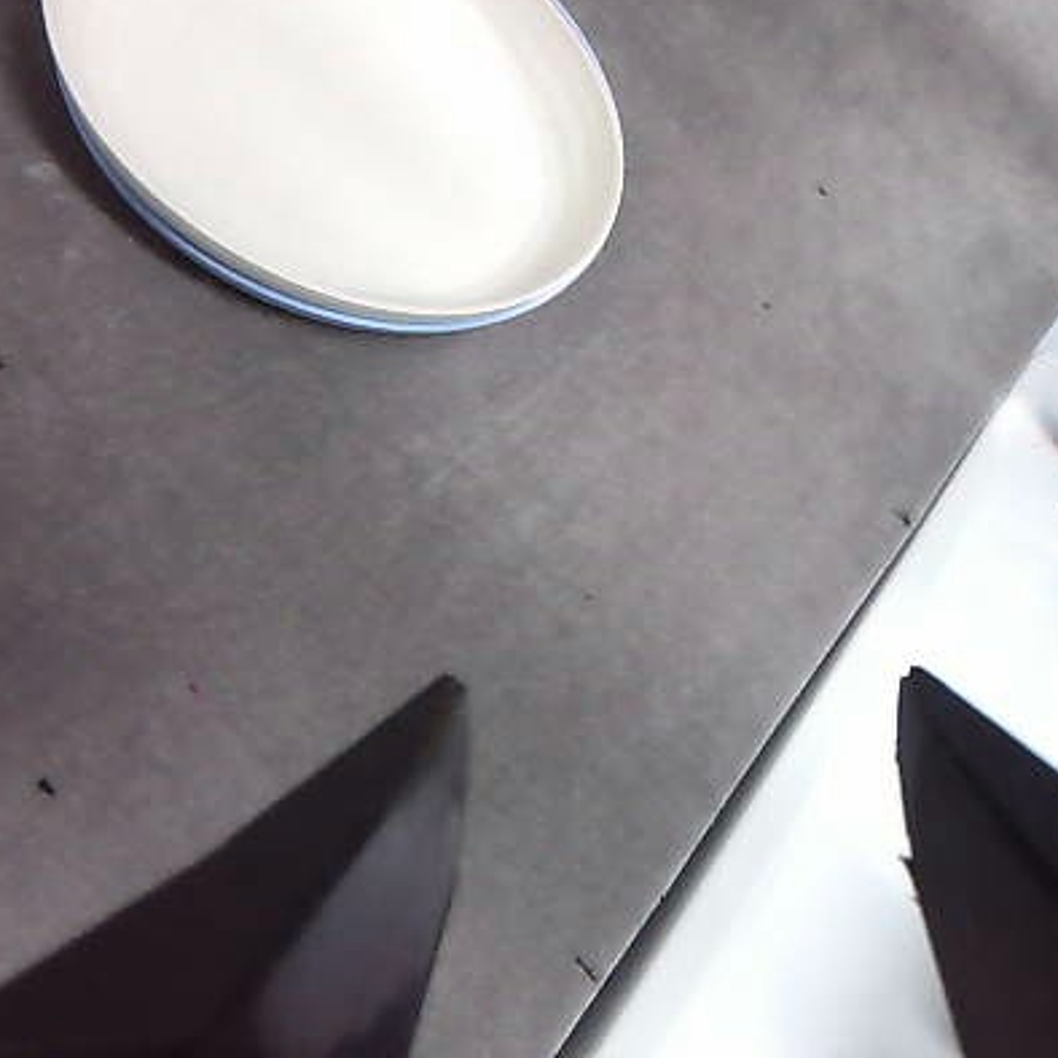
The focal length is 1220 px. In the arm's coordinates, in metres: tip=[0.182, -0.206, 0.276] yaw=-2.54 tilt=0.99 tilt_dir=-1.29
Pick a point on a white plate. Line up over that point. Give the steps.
White plate: at (347, 103)
Where the gripper would land: (275, 1008)
Error right in the image ≈ -0.028 m, after correcting for the viewing angle (in raw pixels, the point is right of the landing spot)
Error up in the image ≈ 0.298 m
Image right, in the arm's axes = (cos(yaw), sin(yaw)) = (cos(-2.54), sin(-2.54)) = (-0.824, -0.566)
Image up, in the arm's axes = (-sin(yaw), cos(yaw)) = (0.566, -0.824)
Move = error right · image right + error up · image up = -0.028 · (-0.824, -0.566) + 0.298 · (0.566, -0.824) = (0.192, -0.230) m
Target = tip + move = (0.182, -0.206) + (0.192, -0.230) = (0.374, -0.436) m
Length of the move = √(0.192² + (-0.230)²) = 0.300 m
Already lined up (within 0.02 m)? 0.300 ≥ 0.02, so no
